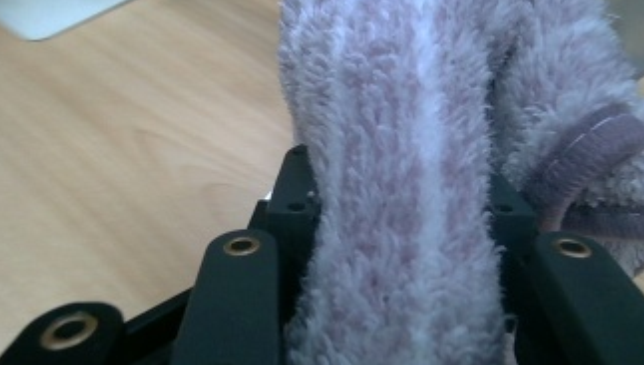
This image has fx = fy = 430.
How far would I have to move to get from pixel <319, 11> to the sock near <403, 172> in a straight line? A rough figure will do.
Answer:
4 centimetres
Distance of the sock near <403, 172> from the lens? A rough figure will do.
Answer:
7 centimetres
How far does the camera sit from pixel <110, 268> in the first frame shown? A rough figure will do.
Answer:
16 centimetres
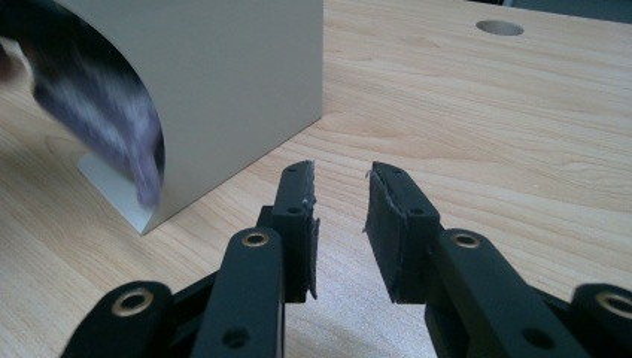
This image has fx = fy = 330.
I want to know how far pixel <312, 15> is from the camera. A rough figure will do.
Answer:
18 centimetres
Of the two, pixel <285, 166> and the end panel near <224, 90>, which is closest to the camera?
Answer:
the end panel near <224, 90>
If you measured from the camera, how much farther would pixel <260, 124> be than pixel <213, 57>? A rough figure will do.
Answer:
4 centimetres
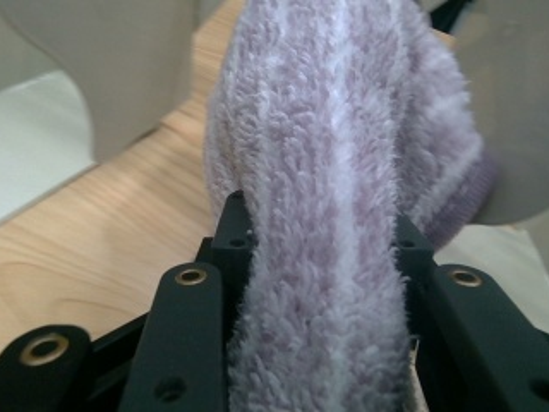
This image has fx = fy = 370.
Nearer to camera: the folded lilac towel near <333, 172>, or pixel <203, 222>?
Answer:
the folded lilac towel near <333, 172>
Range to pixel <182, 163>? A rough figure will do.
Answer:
21 centimetres
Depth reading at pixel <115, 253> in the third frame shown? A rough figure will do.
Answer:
16 centimetres
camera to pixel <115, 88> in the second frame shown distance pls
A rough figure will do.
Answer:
14 centimetres
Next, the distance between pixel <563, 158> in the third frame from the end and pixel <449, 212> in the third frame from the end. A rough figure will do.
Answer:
4 centimetres
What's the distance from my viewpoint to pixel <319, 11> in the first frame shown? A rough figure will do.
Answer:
9 centimetres
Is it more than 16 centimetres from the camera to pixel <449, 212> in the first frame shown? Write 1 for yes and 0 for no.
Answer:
0
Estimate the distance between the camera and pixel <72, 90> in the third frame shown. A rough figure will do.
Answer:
23 centimetres
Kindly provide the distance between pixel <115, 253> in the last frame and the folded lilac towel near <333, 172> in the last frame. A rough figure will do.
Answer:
12 centimetres
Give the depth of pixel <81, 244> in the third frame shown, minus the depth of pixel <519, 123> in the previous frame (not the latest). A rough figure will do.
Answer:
-6 centimetres
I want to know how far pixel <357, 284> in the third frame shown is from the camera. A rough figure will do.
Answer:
7 centimetres
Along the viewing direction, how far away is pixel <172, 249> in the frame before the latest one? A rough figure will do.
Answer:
15 centimetres
